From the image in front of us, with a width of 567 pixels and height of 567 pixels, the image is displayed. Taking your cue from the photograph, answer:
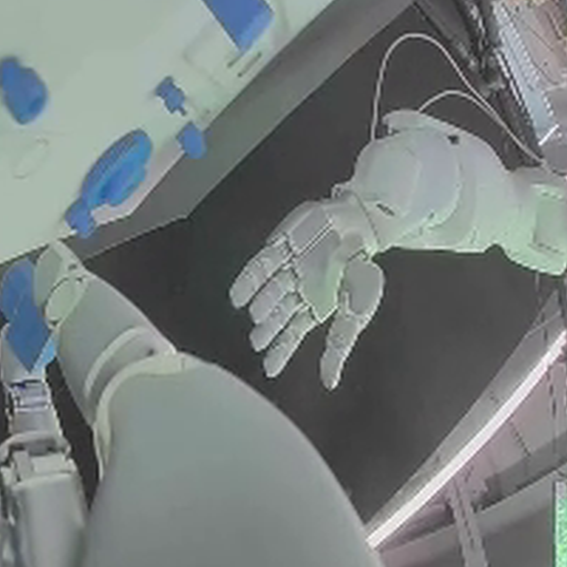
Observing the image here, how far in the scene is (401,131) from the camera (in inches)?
14.55

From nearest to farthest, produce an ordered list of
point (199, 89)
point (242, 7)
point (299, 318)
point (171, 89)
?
point (242, 7)
point (171, 89)
point (199, 89)
point (299, 318)

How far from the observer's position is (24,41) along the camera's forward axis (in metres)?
0.095

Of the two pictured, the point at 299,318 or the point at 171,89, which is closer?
the point at 171,89

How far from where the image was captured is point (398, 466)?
1.335m

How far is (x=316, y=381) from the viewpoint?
1194mm

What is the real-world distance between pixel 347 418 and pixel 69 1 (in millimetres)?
1256

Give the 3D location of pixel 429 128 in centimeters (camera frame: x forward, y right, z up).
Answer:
(36.9, 14.3, 11.9)

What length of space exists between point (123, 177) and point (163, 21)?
124 millimetres

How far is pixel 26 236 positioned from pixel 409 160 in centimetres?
31.8

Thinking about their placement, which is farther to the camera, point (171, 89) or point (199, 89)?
point (199, 89)

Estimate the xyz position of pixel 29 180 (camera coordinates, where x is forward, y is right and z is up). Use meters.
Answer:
(0.180, -0.133, 0.054)

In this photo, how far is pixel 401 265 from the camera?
1247mm

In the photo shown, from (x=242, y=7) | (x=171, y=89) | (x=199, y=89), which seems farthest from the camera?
(x=199, y=89)

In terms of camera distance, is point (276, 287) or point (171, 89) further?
point (276, 287)

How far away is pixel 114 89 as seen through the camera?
0.182 m

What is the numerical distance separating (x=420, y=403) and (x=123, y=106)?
1.326 meters

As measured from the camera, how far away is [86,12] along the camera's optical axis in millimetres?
110

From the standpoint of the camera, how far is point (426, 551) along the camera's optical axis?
2518mm

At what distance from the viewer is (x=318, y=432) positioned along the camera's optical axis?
122.1cm

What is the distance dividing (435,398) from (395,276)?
0.390 m

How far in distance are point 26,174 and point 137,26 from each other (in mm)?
90

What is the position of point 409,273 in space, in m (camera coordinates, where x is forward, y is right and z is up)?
(1.261, 0.405, 0.037)
